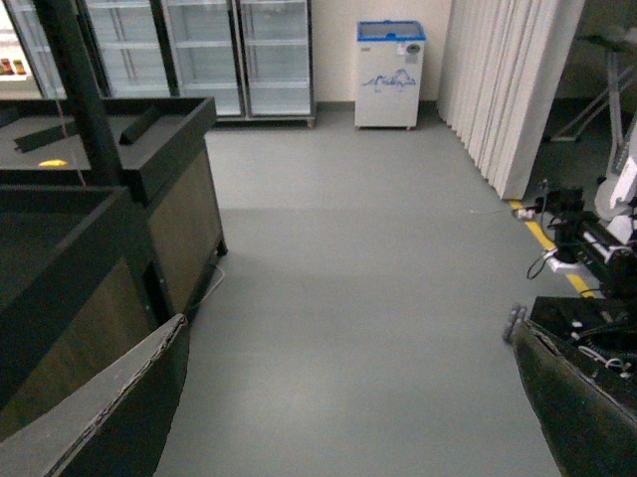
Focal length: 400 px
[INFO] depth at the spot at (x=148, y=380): 7.9 cm.
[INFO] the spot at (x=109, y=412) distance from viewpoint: 6.8 cm.
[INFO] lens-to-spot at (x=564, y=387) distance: 8.1 cm.
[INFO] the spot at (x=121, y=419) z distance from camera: 7.1 cm.
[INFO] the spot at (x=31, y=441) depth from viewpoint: 6.1 cm.
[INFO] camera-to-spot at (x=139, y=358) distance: 8.0 cm.
